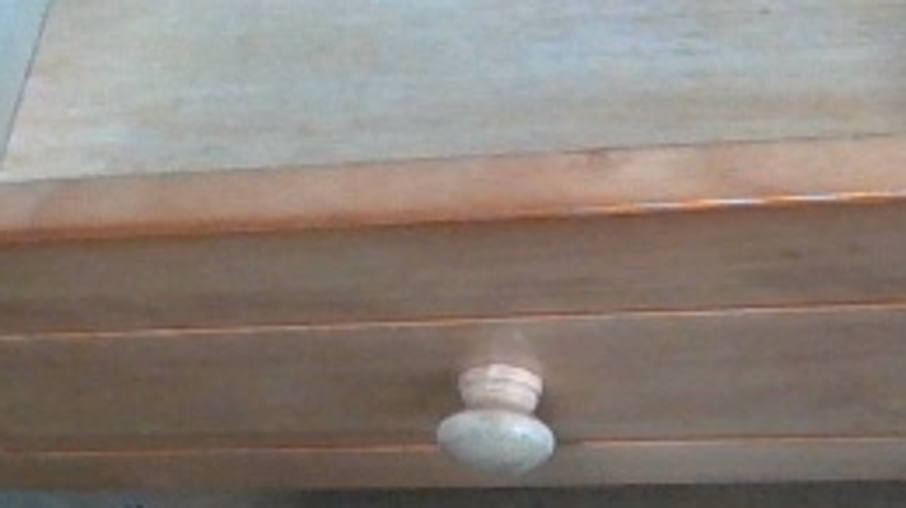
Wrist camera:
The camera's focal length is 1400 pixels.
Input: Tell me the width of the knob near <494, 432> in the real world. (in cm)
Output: Around 1.9 centimeters across.
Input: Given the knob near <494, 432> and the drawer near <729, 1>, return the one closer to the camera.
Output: The knob, it seems.
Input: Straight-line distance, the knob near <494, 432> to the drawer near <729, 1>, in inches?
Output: That's roughly 6.3 inches.
